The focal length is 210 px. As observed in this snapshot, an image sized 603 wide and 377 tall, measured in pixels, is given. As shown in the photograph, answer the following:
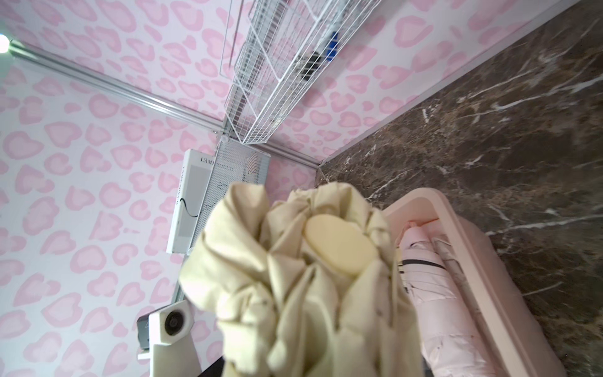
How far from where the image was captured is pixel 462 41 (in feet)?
1.288

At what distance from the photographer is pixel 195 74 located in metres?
0.585

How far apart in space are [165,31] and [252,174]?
0.394 m

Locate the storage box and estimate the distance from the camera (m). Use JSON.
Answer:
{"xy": [456, 228], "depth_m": 0.220}

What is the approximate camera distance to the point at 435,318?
0.220m

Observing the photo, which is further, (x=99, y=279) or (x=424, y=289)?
(x=99, y=279)

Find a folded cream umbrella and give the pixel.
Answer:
(310,287)

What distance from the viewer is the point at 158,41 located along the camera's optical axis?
1.675ft

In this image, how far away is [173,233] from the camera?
0.542 m

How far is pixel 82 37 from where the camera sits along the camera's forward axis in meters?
0.531

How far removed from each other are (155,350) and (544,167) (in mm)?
490

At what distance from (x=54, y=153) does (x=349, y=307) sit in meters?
0.854

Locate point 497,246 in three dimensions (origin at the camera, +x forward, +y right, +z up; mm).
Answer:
(300, 282, -76)

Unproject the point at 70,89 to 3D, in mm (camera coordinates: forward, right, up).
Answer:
(605, -659, 269)

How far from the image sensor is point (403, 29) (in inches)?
15.56

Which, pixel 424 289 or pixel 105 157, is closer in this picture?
pixel 424 289

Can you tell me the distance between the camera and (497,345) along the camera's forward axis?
17.0cm

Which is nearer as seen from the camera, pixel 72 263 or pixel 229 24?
pixel 229 24

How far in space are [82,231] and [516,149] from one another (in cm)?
95.5
